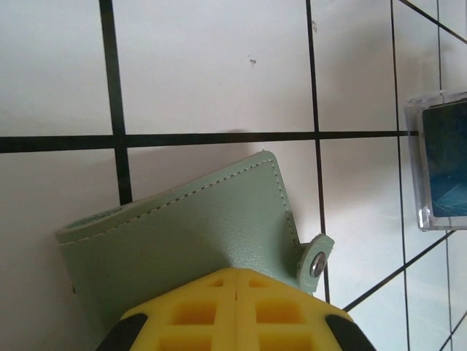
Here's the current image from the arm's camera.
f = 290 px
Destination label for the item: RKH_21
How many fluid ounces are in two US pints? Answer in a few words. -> 32 fluid ounces
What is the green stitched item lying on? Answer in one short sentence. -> It is lying on a white tiled surface with dark lines between the tiles.
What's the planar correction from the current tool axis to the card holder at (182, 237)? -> left 1.5 centimeters, up 2.1 centimeters
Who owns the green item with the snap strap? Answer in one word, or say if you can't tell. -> Unknown
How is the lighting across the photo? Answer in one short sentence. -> The lighting is uneven, with brighter patches and soft shadows on the tiles.
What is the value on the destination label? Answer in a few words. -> RKH_21
